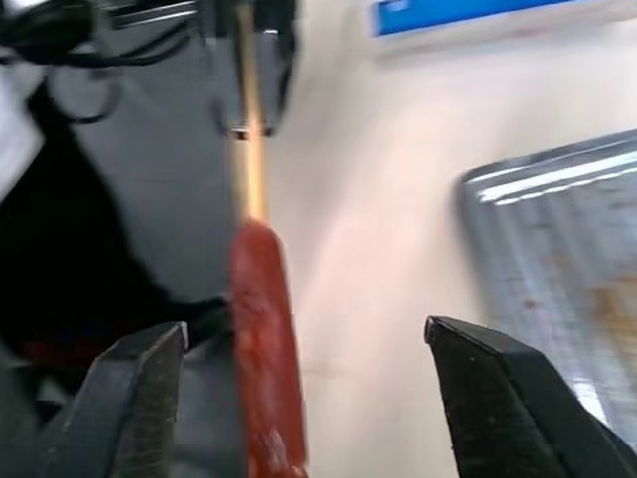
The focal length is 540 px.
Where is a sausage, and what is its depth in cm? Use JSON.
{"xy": [267, 356], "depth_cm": 11.6}
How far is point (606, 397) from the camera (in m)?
0.22
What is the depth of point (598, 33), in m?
0.32
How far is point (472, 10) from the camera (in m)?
0.33
